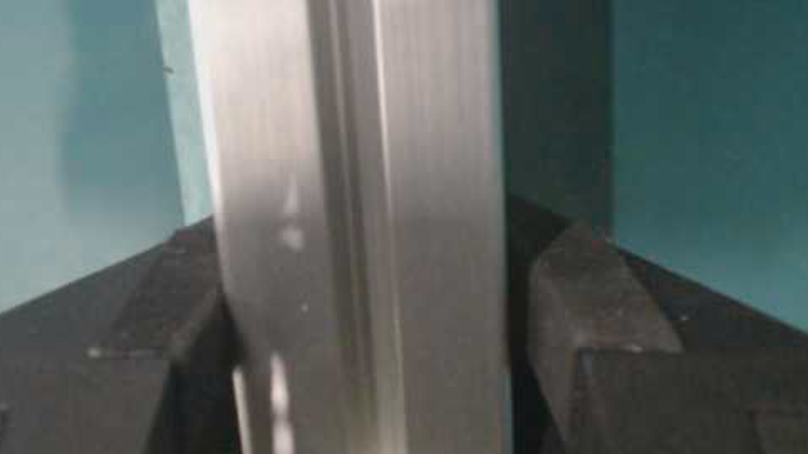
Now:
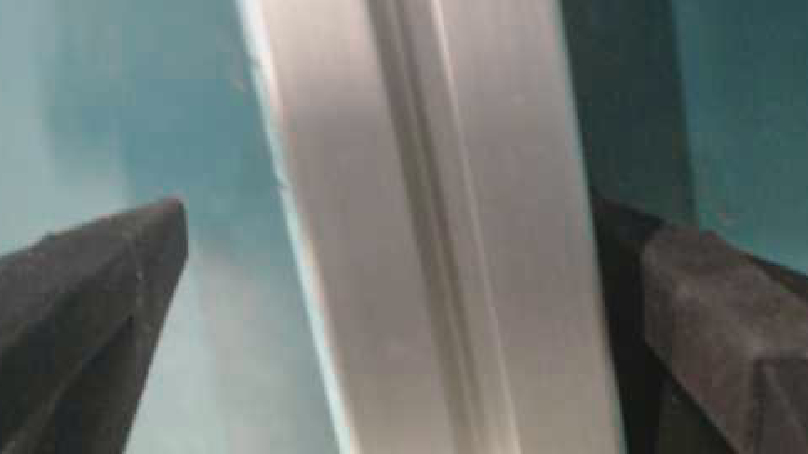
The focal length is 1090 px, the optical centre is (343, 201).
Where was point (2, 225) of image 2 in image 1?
out of view
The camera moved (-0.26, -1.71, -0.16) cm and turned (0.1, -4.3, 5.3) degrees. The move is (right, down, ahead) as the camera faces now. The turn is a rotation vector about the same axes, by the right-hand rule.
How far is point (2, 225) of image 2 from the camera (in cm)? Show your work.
In image 1: out of view, so can't triangulate
Estimated depth ≈ 17.3 cm
